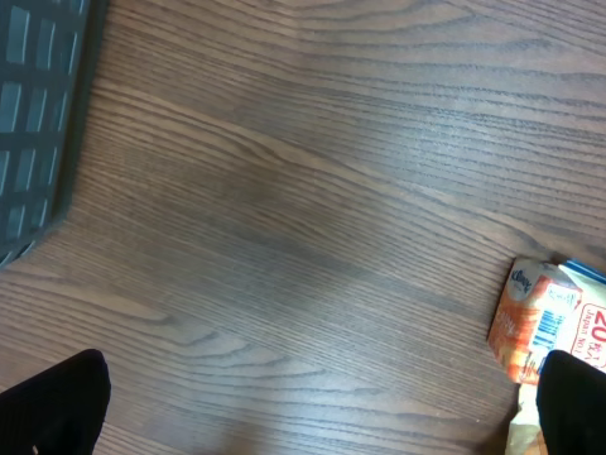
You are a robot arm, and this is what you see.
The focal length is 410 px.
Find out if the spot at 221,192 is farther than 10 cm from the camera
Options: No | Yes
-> Yes
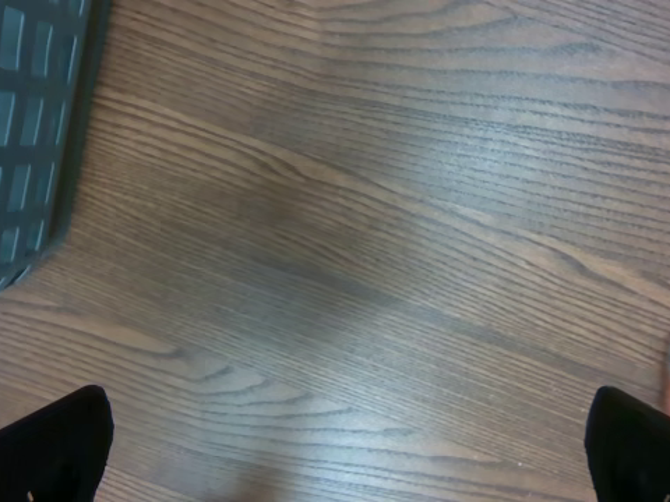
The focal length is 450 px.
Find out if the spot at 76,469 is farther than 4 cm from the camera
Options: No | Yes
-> Yes
